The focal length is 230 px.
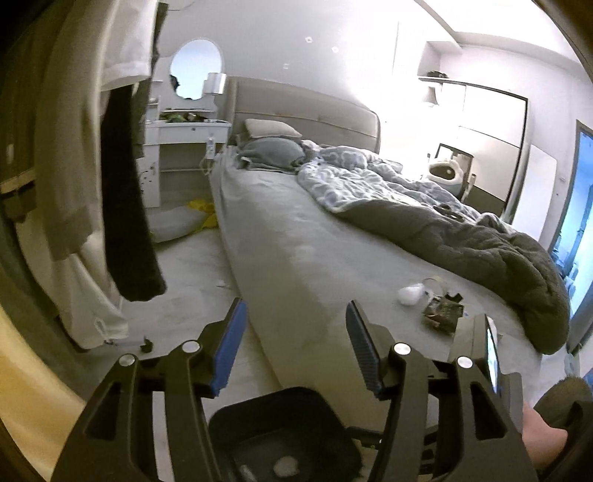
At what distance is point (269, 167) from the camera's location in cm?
115.5

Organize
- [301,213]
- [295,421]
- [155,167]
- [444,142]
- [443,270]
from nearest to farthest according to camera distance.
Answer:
1. [295,421]
2. [443,270]
3. [301,213]
4. [155,167]
5. [444,142]

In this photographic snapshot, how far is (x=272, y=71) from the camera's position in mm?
1476

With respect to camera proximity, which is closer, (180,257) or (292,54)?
(180,257)

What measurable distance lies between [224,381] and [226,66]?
6.453 ft

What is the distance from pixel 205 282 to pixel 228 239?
223 mm

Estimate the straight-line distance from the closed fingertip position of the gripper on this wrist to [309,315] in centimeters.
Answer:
29.5

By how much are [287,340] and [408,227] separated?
0.414 metres

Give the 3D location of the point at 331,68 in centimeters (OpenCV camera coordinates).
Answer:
(34.7, -165.5, 163.5)

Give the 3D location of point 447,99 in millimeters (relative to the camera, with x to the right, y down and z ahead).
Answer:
(1753, -1675, 1762)

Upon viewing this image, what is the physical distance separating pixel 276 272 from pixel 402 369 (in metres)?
0.487

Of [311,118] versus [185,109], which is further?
[311,118]

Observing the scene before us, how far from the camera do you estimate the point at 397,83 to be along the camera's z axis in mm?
1955

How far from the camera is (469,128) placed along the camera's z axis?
5.286 feet

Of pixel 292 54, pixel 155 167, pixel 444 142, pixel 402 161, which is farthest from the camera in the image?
pixel 402 161

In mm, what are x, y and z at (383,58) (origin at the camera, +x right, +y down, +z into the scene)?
(973, -2057, 1732)

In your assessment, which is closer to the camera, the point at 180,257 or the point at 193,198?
the point at 180,257

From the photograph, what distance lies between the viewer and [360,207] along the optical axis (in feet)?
1.975

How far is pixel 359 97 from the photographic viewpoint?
1.888m

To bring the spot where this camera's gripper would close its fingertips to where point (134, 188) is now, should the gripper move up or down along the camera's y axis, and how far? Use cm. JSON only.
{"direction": "up", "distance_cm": 14.9}

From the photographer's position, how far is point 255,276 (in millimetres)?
660

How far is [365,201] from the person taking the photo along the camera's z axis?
0.596 meters

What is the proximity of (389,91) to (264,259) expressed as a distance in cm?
251.9

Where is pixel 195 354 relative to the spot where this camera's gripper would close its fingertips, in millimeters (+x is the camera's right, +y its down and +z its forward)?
(-35, 4, -62)

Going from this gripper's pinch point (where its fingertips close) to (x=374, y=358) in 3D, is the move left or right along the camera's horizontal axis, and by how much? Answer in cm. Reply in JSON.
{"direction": "right", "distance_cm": 3.0}

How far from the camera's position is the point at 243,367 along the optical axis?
64.1 centimetres

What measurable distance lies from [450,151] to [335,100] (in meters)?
1.327
